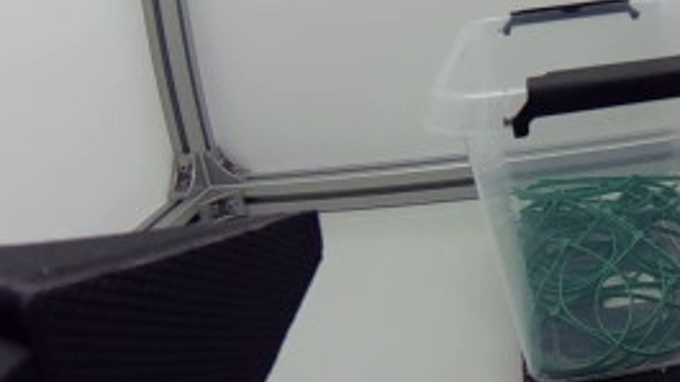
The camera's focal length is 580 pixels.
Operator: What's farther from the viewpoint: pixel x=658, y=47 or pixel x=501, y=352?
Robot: pixel x=658, y=47
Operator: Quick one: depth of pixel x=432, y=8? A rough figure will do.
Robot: 580 millimeters
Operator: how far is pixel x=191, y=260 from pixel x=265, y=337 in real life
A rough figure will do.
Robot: 24 millimeters
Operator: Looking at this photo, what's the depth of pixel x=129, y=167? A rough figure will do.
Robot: 609 millimeters
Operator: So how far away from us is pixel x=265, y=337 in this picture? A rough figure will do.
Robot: 94 millimeters
